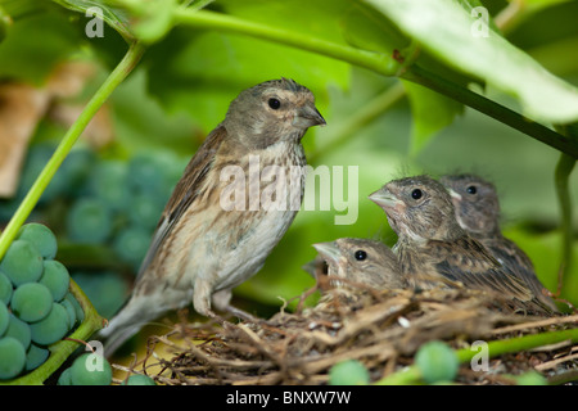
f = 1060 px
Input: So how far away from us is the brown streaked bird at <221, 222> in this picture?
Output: It's about 0.408 meters away.
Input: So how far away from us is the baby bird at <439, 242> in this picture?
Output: It's about 0.403 meters away.
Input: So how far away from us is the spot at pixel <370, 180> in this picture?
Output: It's about 0.486 meters away.
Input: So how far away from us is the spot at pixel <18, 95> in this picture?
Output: It's about 0.472 meters away.
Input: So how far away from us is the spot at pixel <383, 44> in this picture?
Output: It's about 0.377 meters away.
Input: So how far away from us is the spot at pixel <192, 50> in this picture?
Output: It's about 0.436 meters away.
